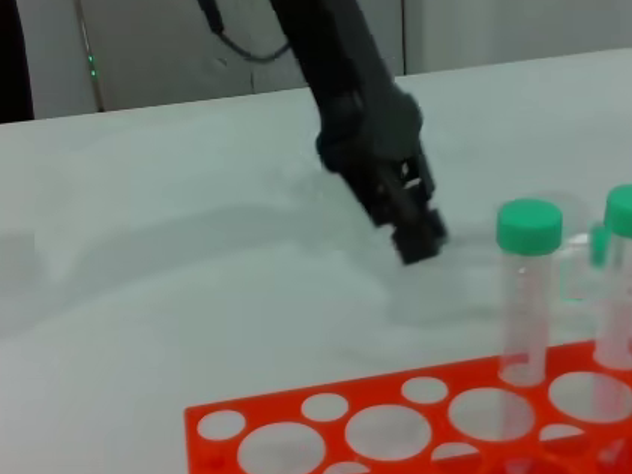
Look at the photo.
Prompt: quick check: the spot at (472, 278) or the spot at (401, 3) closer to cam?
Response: the spot at (472, 278)

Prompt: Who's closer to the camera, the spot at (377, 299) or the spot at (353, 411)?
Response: The nearer one is the spot at (353, 411).

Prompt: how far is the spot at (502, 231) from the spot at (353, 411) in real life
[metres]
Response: 0.09 m

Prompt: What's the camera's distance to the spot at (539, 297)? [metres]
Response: Maybe 0.32 m.

